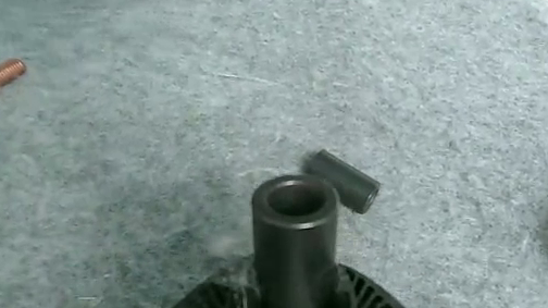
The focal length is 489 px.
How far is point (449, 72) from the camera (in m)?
0.32
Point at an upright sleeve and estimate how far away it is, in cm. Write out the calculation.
Pixel: (293, 234)
Edges: (254, 256), (335, 256)
Apparent span = 335 − 254 = 81 px
True span ≈ 1.7 cm
Distance = focal length × true span ÷ apparent span = 489 × 1.7 ÷ 81 = 10.3 cm
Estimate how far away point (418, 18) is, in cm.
35.4
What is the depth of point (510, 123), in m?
0.30
